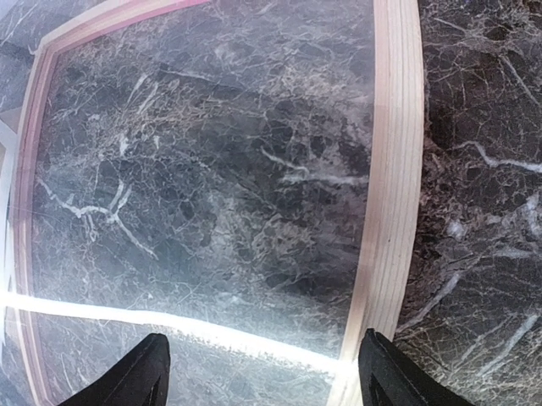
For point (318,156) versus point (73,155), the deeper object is point (73,155).
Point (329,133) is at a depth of 130 mm.
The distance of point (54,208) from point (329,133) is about 231 mm.
